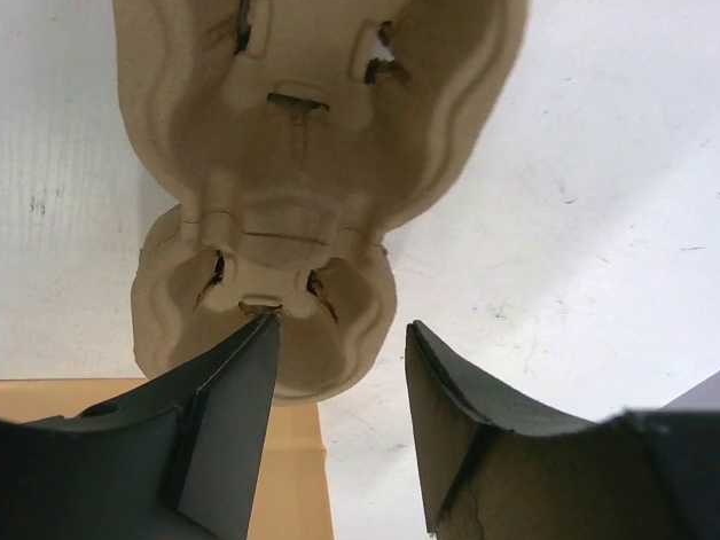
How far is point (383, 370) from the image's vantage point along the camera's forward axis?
345mm

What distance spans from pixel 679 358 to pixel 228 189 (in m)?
0.44

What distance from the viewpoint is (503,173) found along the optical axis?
0.24 metres

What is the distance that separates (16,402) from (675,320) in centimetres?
48.3

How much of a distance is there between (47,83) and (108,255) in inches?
3.46

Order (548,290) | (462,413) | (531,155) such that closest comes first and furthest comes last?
(462,413)
(531,155)
(548,290)

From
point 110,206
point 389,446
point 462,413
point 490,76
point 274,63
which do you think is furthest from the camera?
point 389,446

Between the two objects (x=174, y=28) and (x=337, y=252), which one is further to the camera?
(x=337, y=252)

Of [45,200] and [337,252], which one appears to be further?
[45,200]

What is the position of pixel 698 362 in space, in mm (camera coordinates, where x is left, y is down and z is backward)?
(-322, 88, -425)

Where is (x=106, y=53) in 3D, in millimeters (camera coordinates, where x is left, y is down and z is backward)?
(96, -82, -169)

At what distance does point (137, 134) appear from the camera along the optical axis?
0.13m

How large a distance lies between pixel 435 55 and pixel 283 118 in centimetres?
5.9

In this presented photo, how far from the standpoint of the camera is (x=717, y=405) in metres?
0.47

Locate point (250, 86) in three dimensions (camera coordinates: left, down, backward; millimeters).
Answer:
(40, -67, -164)

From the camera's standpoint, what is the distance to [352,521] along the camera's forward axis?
1.854 feet

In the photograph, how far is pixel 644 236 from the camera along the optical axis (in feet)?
0.95

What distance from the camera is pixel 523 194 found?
9.84 inches

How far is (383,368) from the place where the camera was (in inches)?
13.48

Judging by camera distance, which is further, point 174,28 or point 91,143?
point 91,143

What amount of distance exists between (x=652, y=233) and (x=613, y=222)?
3.5 cm

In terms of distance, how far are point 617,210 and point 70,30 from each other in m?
0.29

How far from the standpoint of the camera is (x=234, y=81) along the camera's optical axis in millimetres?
163
